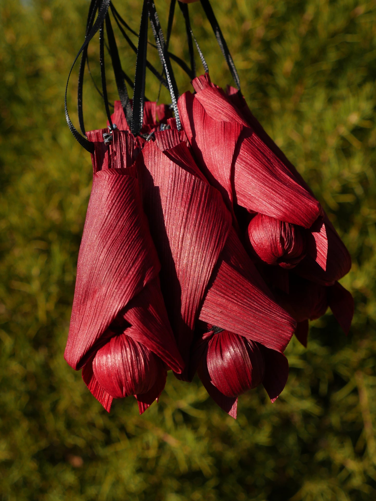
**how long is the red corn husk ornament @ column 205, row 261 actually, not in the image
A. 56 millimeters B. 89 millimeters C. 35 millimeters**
B

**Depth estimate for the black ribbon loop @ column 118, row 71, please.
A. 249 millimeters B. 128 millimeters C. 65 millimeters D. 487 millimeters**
A

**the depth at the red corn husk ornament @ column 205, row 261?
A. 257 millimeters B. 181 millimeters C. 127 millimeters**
B

